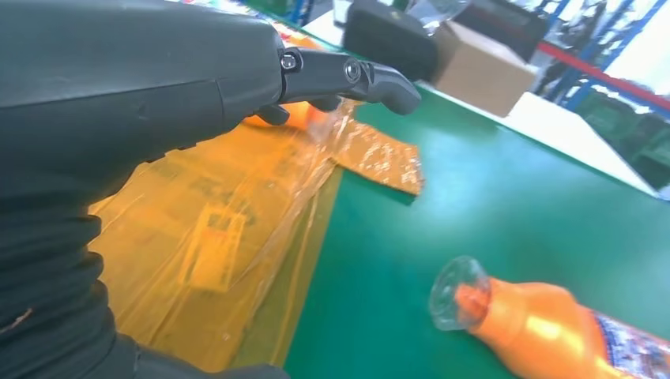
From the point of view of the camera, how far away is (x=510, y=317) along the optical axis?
0.252 metres
